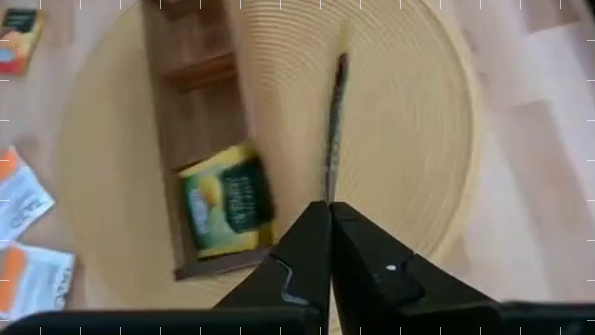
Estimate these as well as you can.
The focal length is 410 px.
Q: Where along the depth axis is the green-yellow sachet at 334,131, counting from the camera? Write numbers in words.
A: Thirty-three centimetres
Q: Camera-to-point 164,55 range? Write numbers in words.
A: Thirty-five centimetres
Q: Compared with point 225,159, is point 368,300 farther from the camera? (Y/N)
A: N
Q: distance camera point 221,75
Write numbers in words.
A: Thirty-five centimetres
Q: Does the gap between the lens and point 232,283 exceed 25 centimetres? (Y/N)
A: Y
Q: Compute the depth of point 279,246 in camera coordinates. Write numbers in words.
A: Eight centimetres
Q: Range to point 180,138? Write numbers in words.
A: Thirty-three centimetres
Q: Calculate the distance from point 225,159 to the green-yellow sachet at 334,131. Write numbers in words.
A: Nine centimetres
